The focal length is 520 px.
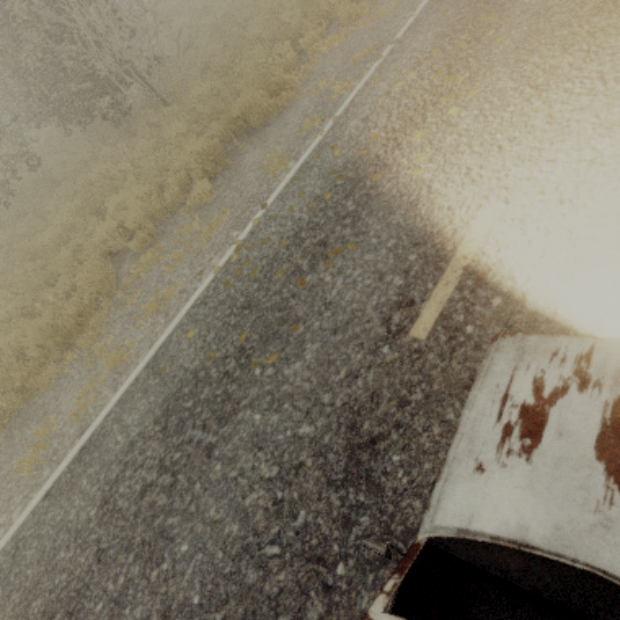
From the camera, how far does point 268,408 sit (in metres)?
5.02

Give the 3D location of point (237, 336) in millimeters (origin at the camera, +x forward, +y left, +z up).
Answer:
(5976, 823, -274)

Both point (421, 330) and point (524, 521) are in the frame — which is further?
point (421, 330)

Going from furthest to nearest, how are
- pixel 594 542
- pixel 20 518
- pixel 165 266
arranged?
pixel 165 266 → pixel 20 518 → pixel 594 542

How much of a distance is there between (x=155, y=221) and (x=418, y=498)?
7.81 m

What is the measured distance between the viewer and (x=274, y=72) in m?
10.1

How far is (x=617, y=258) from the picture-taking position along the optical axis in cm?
391

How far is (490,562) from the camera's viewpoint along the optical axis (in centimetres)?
244

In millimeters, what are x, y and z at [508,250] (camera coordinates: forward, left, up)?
(4502, -1722, 536)

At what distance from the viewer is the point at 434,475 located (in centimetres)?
377

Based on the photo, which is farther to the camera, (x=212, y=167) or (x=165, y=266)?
(x=212, y=167)

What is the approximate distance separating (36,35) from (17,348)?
348 inches

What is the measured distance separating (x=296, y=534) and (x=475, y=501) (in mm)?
1900

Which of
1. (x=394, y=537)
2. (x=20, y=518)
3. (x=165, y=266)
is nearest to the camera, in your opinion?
(x=394, y=537)

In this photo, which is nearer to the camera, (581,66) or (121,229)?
(581,66)

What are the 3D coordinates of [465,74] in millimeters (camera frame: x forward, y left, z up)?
(6523, -2040, 3105)

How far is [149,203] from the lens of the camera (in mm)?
10104

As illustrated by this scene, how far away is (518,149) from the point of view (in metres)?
5.15

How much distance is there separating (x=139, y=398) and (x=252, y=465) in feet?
7.49

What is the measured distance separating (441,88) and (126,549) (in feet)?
20.8

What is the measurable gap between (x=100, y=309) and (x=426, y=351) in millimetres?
6263

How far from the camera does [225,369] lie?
5.74 m

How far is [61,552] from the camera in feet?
18.1
